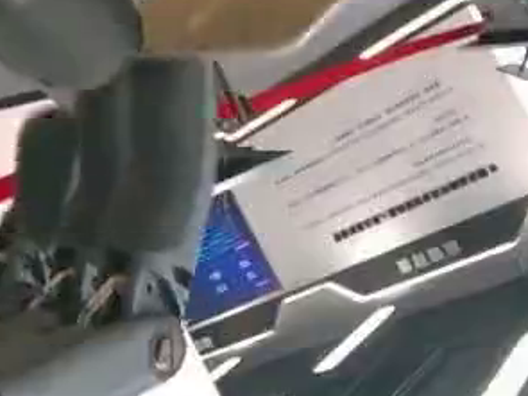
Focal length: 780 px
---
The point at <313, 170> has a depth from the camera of 7.7 m.
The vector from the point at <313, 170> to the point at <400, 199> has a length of 0.8 m.
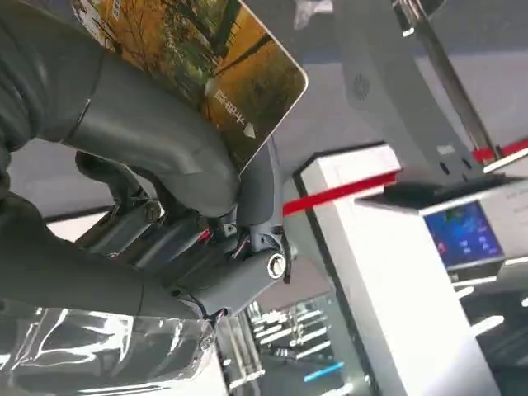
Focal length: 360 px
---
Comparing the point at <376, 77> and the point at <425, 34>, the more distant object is the point at <425, 34>.
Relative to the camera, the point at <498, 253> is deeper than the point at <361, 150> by 2.7 m.
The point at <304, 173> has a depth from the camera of 3.8 m.
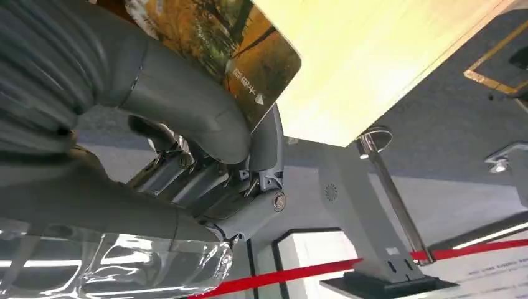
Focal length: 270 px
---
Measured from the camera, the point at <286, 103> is 0.4 m away.
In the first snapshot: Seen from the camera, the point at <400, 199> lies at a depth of 7.6 m.
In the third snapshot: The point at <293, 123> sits 0.5 m from the camera.
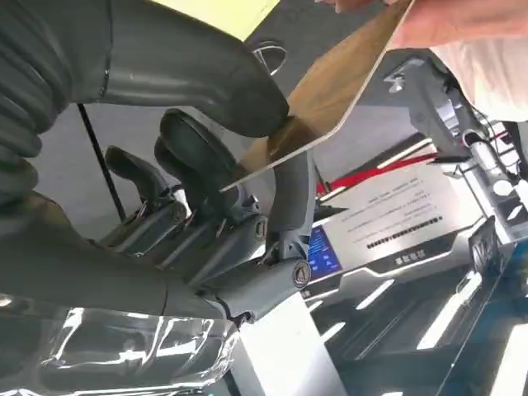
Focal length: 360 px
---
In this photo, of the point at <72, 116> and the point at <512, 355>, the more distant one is the point at <512, 355>.
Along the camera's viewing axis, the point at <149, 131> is 2.4 m out.
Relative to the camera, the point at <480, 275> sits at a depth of 4.4 m.
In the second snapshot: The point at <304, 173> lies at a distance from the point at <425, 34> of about 2.2 m.
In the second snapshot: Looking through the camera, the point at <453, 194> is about 1.1 m away.
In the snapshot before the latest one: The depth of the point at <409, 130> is 2.0 m.
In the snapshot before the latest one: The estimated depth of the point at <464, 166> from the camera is 2.8 m.
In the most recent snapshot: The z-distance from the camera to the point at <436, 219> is 6.8 m.
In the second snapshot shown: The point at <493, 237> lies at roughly 6.5 m from the camera.
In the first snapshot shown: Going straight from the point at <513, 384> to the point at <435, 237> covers 3.1 m.
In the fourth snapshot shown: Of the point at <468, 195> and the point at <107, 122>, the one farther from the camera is the point at <468, 195>.
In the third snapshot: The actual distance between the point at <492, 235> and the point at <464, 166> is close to 3.9 m.
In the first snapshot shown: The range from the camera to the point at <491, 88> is 7.2 m.
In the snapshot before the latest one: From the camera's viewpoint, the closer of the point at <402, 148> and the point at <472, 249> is the point at <472, 249>.
